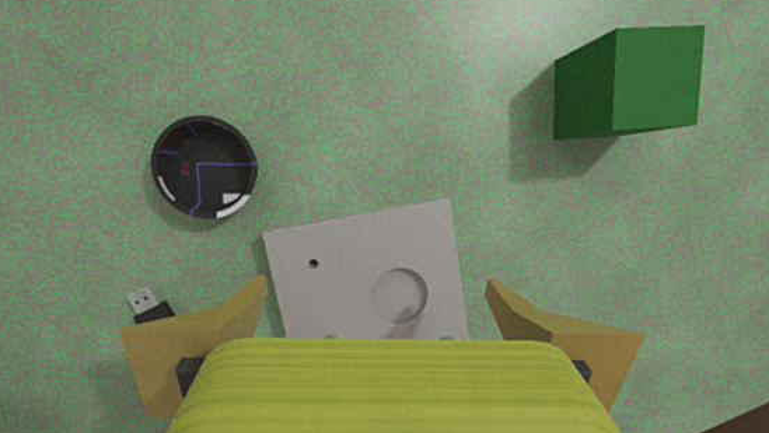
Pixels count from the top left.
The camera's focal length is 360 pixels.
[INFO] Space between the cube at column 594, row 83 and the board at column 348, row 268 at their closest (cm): 7.5
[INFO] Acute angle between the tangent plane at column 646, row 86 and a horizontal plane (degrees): 0
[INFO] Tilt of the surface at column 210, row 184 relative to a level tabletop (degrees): 0
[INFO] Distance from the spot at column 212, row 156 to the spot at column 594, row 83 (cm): 20.1
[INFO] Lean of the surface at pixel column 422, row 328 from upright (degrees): 90
